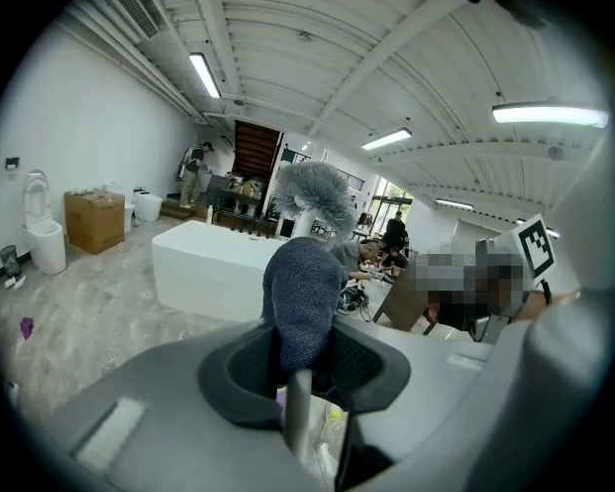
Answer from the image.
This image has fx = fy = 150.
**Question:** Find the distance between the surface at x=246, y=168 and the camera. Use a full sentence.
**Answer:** The surface at x=246, y=168 appears at a camera distance of 403 cm.

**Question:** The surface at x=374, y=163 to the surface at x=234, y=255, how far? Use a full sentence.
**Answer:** The surface at x=234, y=255 lies at a distance from the surface at x=374, y=163 of about 418 cm.

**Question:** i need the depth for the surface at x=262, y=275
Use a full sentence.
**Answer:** Seen from the camera, the surface at x=262, y=275 lies at a depth of 103 cm.

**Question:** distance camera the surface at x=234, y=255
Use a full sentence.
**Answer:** From the look of it, the surface at x=234, y=255 is 104 cm from the camera.

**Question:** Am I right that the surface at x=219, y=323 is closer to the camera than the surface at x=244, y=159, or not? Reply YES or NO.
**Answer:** YES.

